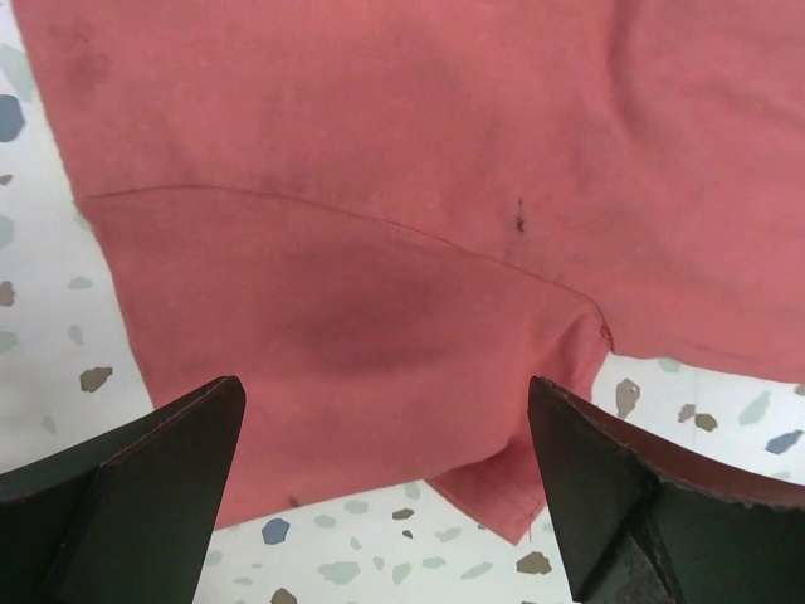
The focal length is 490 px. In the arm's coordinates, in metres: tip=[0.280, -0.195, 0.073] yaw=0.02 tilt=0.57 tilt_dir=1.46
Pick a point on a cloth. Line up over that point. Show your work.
Cloth: at (386, 210)
Spot straight below the gripper: (376, 327)
Gap right in the picture ≈ 0.004 m
Gap up in the picture ≈ 0.047 m
Picture right, in the arm's axes = (cos(yaw), sin(yaw)) = (cos(0.02), sin(0.02)) = (1.000, 0.020)
Picture up, in the arm's axes = (-sin(yaw), cos(yaw)) = (-0.020, 1.000)
Move = gap right × picture right + gap up × picture up = 0.004 × (1.000, 0.020) + 0.047 × (-0.020, 1.000) = (0.003, 0.047) m
Goal = tip + move = (0.280, -0.195) + (0.003, 0.047) = (0.283, -0.148) m
Distance to move = √(0.003² + 0.047²) = 0.047 m
Lined up to begin with (within 0.02 m)? 0.047 ≥ 0.02, so no
